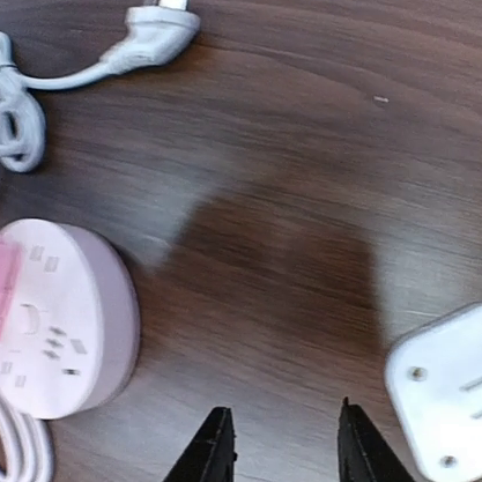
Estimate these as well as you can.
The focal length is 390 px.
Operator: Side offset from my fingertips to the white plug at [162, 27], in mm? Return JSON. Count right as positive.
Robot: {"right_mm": -61}
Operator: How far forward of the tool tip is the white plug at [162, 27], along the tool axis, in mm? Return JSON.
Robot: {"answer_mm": 136}
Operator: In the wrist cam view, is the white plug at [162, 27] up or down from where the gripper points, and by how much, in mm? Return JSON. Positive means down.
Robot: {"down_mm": -103}
